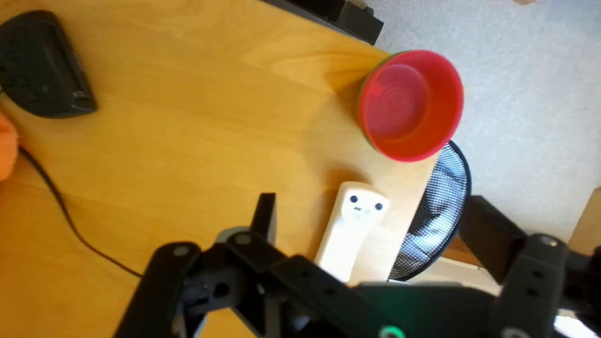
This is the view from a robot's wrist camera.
Please estimate how far the pink bowl @ (410, 106) lies from the point at (374, 232). Use centimetres. Round it. Spell it out. seventeen centimetres
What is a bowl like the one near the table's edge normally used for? It is normally used for holding food or small items.
What is the distance between the camera and the point at (219, 150), in centimetres? Round it. Spell it out. forty centimetres
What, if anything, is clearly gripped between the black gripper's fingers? Nothing is clearly gripped between the fingers.
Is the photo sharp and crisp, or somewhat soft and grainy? The photo is somewhat soft and grainy.
Estimate how far from the lens the pink bowl @ (410, 106) is. Use centimetres. Round it. Spell it out. forty-one centimetres
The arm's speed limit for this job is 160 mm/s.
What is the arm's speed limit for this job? The arm's speed limit is 160 mm/s.
What is the depth value of the point at (28, 141), in centimetres? Round it. Spell it out. thirty-seven centimetres
